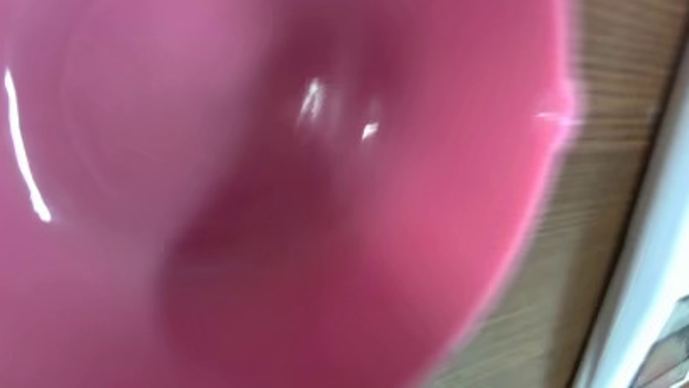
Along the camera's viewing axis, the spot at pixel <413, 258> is 0.082 m out.
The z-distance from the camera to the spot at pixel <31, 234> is 0.066 m.
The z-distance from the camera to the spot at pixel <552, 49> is 0.071 m.
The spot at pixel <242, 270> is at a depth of 0.085 m.
